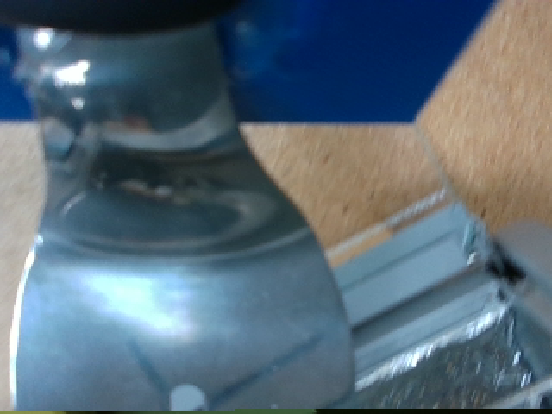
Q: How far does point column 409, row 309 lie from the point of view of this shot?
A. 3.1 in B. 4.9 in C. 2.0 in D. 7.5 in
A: D.
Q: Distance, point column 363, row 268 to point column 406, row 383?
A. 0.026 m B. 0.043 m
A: B.
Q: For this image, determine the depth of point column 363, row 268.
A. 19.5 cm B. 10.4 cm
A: A.
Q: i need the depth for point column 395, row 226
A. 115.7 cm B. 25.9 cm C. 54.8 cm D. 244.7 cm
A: B.
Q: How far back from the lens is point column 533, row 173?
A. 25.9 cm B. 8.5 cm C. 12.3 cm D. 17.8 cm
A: A.
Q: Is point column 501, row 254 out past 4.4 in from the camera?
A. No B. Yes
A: B.
